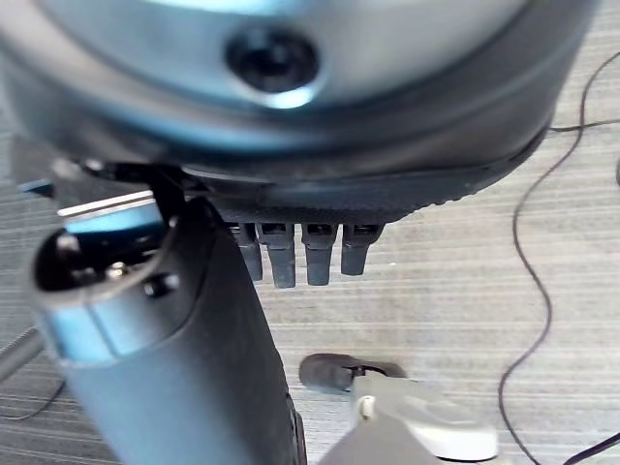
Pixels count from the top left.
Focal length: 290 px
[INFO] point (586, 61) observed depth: 21.8 in
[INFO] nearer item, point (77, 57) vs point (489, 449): Point (77, 57)
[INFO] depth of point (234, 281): 2.5 in
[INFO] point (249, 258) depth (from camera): 5.7 in
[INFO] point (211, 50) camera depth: 1.6 in
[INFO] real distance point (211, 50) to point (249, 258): 4.4 in
